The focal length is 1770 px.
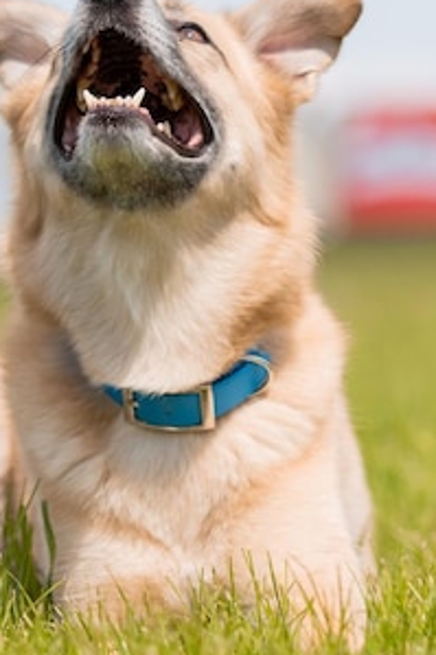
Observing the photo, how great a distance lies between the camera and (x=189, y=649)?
3789 millimetres

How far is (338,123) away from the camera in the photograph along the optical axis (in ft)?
116

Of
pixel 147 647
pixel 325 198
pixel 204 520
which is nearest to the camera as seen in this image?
pixel 147 647

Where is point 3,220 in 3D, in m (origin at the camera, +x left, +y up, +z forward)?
(0.61, 0.30, 4.97)

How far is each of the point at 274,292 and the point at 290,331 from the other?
0.15 metres

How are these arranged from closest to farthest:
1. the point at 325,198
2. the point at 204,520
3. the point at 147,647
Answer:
the point at 147,647 → the point at 204,520 → the point at 325,198

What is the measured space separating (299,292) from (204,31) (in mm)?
795

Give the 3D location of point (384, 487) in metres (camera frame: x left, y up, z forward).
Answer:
(-0.63, -0.60, 6.75)

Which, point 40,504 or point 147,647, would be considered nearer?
point 147,647

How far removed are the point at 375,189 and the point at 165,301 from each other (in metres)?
31.1

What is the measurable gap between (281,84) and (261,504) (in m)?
1.25

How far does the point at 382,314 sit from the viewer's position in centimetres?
1742

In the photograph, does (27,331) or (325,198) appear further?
(325,198)

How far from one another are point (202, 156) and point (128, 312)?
0.46 m

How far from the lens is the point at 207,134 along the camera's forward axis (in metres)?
4.70

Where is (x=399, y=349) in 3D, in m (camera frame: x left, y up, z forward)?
(-1.39, -0.16, 13.63)

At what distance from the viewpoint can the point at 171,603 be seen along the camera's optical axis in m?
4.37

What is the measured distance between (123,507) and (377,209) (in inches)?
1231

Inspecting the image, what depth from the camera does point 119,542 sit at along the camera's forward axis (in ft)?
14.6

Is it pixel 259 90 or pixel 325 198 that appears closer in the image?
pixel 259 90

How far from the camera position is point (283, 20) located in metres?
5.12

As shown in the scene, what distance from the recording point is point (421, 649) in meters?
3.78

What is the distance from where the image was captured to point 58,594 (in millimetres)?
4468
